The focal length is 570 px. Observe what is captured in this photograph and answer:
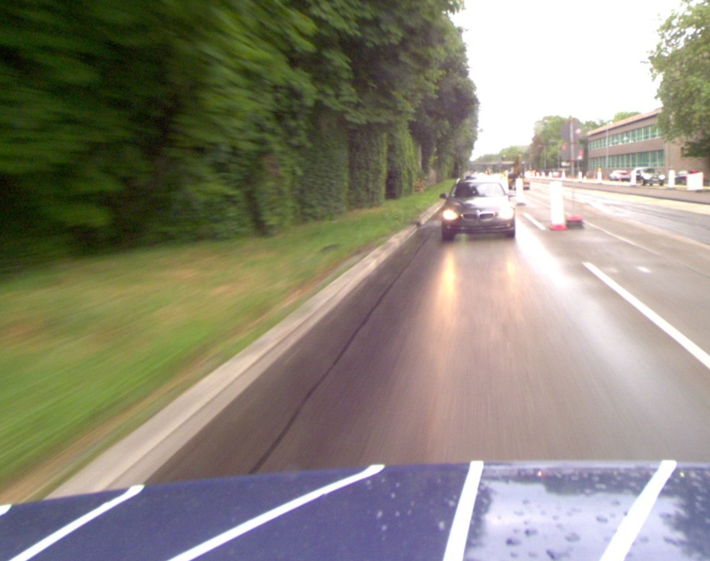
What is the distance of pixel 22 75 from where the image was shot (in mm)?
8328

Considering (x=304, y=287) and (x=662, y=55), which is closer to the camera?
(x=304, y=287)

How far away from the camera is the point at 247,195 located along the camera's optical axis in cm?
1353

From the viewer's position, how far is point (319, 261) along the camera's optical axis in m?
10.1

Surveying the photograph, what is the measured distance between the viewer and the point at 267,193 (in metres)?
13.8

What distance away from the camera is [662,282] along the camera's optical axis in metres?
8.02

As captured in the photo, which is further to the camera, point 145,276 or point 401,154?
point 401,154

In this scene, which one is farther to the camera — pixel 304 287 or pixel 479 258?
pixel 479 258

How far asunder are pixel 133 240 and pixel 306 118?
6735 millimetres

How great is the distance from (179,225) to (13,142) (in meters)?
4.96

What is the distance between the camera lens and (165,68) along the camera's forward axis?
10.0 meters

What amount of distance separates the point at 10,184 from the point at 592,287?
7.92m

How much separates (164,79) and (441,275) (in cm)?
583

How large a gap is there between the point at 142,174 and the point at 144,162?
6.90 feet

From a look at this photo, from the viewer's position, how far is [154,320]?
6.39m

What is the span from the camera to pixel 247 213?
13848 millimetres

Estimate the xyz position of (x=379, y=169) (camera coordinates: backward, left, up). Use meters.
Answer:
(-22.81, -1.09, 4.44)

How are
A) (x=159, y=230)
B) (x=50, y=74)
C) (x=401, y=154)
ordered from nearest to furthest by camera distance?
(x=50, y=74), (x=159, y=230), (x=401, y=154)

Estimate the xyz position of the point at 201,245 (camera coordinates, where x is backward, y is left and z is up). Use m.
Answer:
(-12.97, 3.05, 0.83)

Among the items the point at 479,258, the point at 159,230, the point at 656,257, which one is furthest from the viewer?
the point at 159,230

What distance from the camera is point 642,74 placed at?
48.5 metres

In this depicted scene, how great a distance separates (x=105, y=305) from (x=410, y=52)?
14.9 metres

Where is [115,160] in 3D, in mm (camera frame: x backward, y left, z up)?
(-10246, 3811, 2053)
